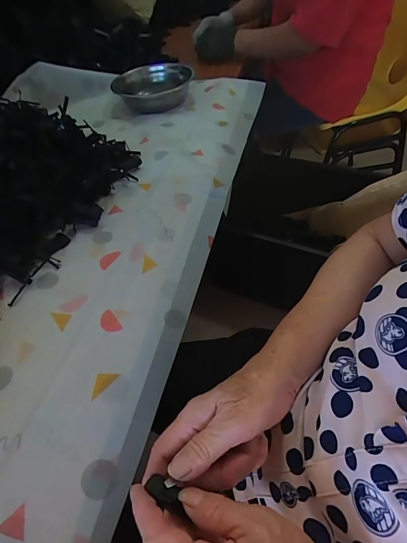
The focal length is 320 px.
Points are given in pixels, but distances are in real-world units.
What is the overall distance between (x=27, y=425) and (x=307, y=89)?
105.2 cm

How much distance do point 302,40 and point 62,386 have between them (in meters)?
0.932

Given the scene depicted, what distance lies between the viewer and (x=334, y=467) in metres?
0.236

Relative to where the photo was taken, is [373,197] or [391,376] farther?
[373,197]

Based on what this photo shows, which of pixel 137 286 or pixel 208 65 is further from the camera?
pixel 208 65

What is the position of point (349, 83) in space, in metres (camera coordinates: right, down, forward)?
(0.447, -0.579, 0.987)

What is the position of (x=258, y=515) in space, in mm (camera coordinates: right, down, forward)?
(35, 154, 202)

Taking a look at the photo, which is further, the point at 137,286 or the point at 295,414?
the point at 137,286

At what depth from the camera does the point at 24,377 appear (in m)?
0.370

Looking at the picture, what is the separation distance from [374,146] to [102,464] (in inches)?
46.65

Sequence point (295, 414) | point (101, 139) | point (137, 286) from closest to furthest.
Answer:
point (295, 414) < point (137, 286) < point (101, 139)

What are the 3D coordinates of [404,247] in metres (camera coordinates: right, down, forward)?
(0.197, -0.023, 0.315)

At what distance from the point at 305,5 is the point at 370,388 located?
88.2cm

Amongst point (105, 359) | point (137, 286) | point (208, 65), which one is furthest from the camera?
point (208, 65)

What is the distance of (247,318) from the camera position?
3.423 feet

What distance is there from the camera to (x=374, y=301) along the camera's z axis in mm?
258

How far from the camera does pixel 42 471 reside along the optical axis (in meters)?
0.301

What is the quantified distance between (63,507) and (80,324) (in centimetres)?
19.2

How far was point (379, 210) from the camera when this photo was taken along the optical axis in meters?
0.982

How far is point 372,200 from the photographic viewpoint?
96.9cm

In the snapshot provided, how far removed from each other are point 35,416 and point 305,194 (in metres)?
1.090

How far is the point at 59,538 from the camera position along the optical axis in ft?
0.890

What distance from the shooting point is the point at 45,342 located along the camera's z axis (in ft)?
1.309
